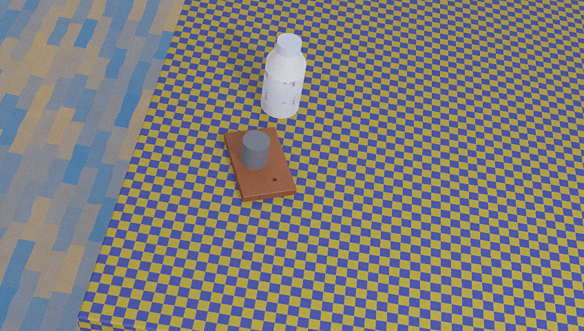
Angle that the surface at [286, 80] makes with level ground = 90°
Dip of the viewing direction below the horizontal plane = 49°
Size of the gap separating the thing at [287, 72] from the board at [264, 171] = 24 mm
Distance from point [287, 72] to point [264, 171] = 123 mm
